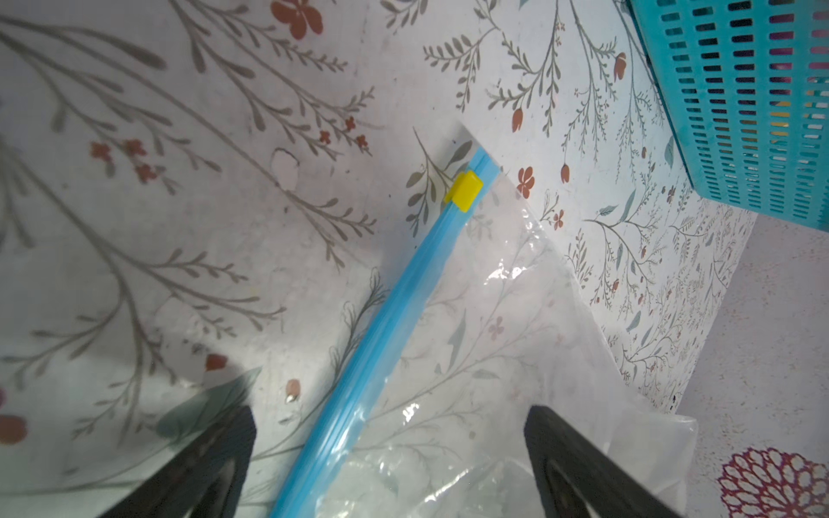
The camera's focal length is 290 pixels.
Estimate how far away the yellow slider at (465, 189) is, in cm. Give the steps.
True size: about 1.5 cm
Edges: (456, 205), (475, 173)
Size in the image = sqrt((475 - 456)^2 + (205 - 173)^2) = 37 px
Distance from the camera = focal length * true size / size in the image = 290 * 1.5 / 37 = 11.8 cm
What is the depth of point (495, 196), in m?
0.146
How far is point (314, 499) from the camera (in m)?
0.125
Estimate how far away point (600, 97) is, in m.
0.177
